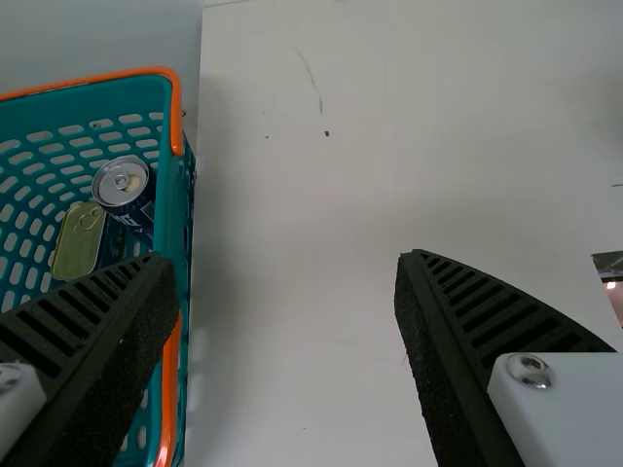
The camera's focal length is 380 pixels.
Depth comparison of the point at 266,229 and the point at 199,31: the farther is the point at 199,31.
The camera sees the point at 109,67 at a depth of 528 mm.
As for the point at 204,273 and the point at 394,31, the farther away is the point at 394,31.
Of the two, the point at 168,111 and the point at 426,34, the farther is the point at 426,34.
distance from the point at 394,31 to the point at 199,31 is roughly 255 mm
